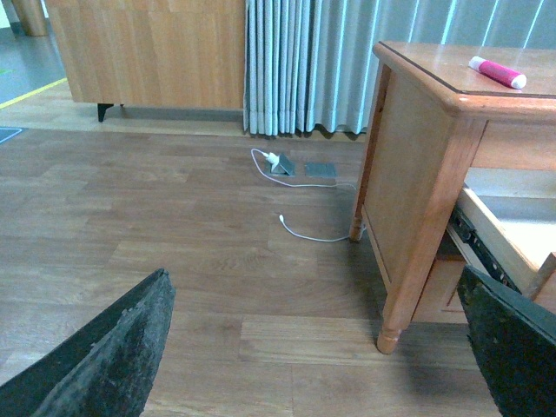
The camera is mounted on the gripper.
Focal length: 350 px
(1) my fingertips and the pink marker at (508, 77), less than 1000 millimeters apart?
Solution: Yes.
